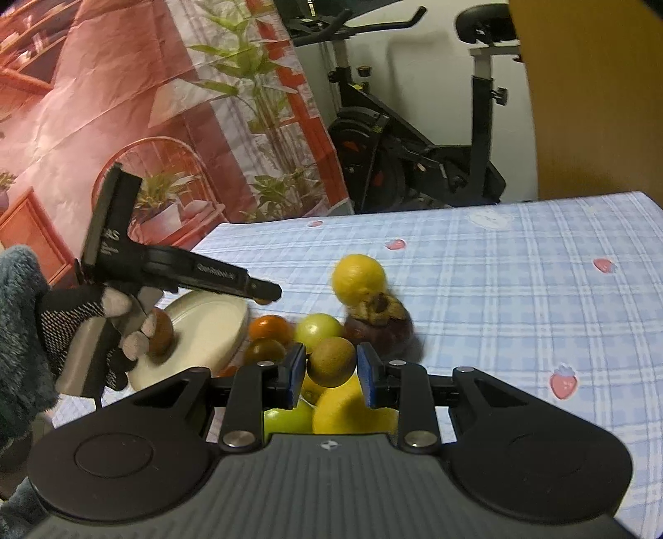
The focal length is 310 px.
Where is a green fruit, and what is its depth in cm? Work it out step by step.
Location: (318, 326)
Edge pixels: (295, 341), (336, 319)
Span in pixels = sqrt((336 - 295)**2 + (341 - 319)**2) = 47 px
Actual span ~ 4.2 cm
Depth = focal length * actual span / span in pixels = 310 * 4.2 / 47 = 27.7 cm
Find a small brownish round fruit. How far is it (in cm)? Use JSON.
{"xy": [263, 348], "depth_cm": 26.6}
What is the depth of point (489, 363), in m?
0.22
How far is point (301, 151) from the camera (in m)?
1.10
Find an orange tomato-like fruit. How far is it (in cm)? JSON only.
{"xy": [270, 326], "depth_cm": 30.0}
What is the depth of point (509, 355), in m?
0.22
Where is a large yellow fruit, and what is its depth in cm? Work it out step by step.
Location: (357, 277)
Edge pixels: (333, 289), (381, 266)
Span in pixels = sqrt((381 - 333)**2 + (289 - 266)**2) = 53 px
Actual span ~ 5.4 cm
Depth = focal length * actual span / span in pixels = 310 * 5.4 / 53 = 31.6 cm
